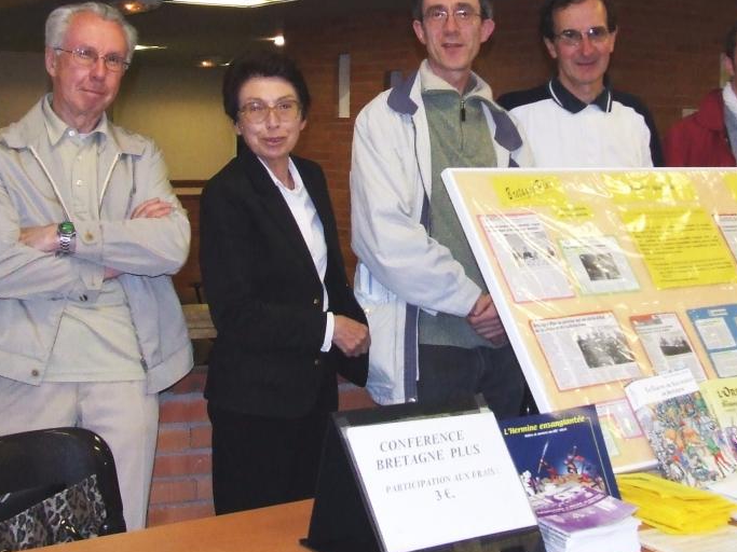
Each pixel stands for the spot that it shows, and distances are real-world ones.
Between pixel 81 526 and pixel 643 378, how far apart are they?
1.19m

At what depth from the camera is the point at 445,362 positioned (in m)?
2.84

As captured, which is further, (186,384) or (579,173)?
(186,384)

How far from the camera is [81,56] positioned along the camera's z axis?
9.33ft

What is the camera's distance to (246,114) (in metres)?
2.87

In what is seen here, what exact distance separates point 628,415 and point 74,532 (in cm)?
113

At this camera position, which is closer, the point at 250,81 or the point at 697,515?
the point at 697,515

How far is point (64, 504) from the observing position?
7.25 feet

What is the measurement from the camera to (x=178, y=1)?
883 centimetres

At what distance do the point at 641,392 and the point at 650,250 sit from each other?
427mm

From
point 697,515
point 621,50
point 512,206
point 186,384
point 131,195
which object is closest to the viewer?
point 697,515

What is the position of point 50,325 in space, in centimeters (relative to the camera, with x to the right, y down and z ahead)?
(-80, 12, 285)

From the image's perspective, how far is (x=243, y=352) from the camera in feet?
9.23

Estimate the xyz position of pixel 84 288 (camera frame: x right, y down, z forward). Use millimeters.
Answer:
(-712, 30, 2850)

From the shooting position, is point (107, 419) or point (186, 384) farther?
point (186, 384)

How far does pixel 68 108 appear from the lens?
2.91m

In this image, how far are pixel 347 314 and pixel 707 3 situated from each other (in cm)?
674

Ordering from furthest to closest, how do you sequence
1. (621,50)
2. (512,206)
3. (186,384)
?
1. (621,50)
2. (186,384)
3. (512,206)

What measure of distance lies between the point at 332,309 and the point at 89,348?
2.05ft

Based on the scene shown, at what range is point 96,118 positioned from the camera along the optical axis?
297 centimetres

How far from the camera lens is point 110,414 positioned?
288 centimetres

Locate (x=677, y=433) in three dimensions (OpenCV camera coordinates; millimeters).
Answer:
(650, 333, 2335)

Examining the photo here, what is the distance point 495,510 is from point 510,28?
690 cm
